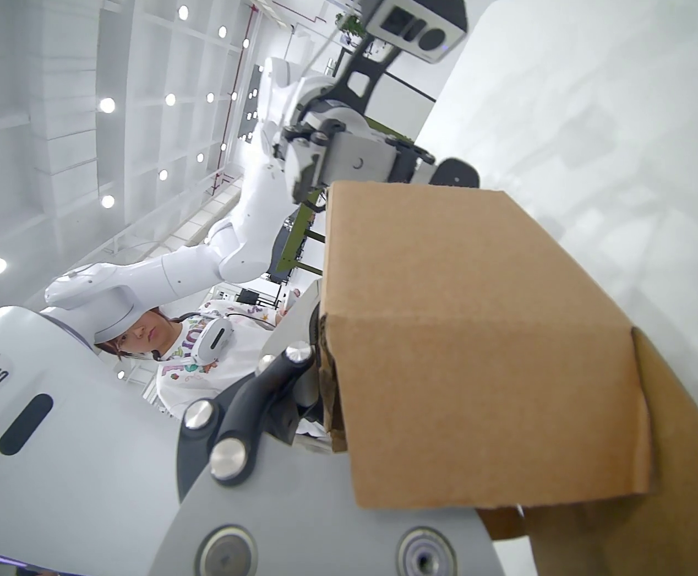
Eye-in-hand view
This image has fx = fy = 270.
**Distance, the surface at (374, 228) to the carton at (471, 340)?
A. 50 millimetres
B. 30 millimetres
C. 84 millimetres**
A. 50 millimetres

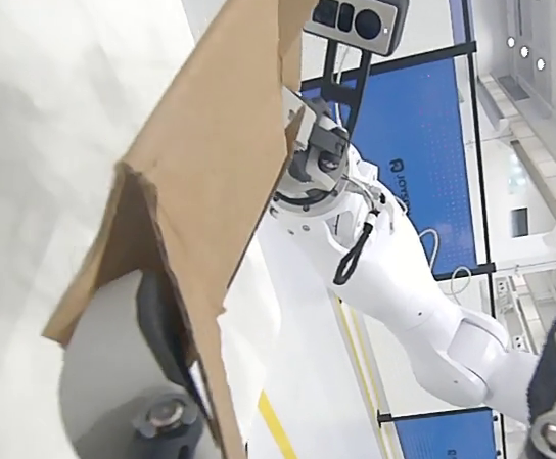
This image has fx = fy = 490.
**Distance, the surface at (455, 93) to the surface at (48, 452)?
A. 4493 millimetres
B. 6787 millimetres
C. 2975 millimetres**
C. 2975 millimetres

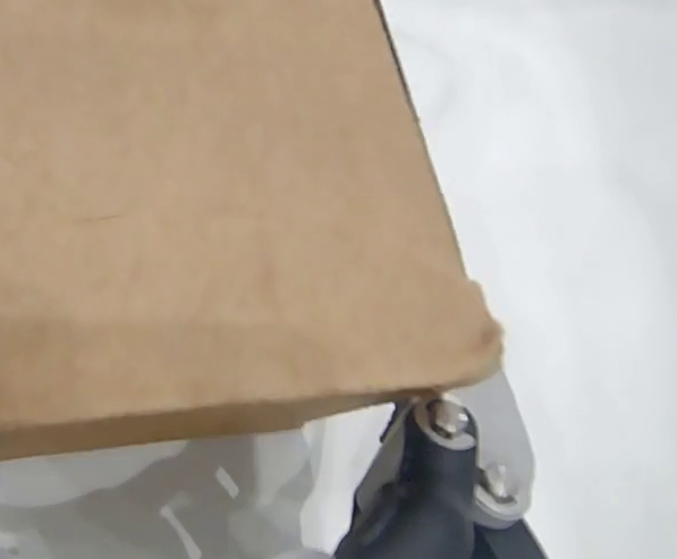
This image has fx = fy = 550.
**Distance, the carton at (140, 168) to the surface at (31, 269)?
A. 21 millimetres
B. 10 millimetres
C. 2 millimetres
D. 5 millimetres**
A. 21 millimetres

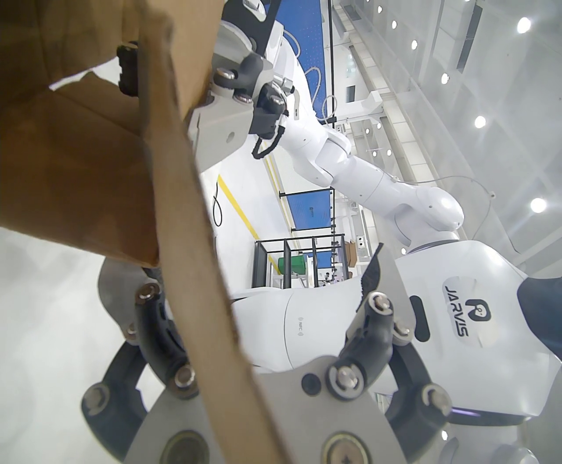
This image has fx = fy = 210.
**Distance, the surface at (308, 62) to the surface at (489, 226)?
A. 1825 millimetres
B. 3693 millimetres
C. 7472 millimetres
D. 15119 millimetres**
B. 3693 millimetres

